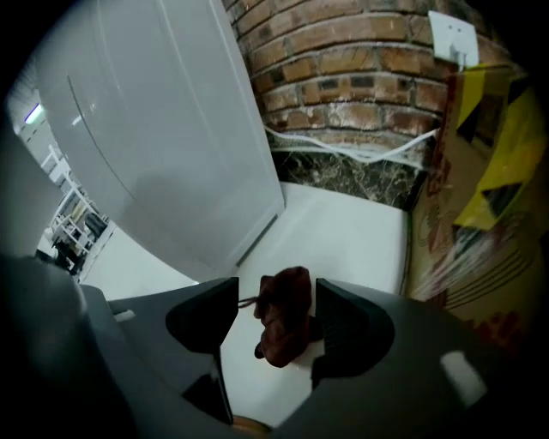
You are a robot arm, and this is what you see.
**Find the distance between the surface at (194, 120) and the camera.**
12.8 centimeters

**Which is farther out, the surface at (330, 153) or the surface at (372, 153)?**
the surface at (330, 153)

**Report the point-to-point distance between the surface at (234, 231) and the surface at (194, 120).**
19.6 centimeters

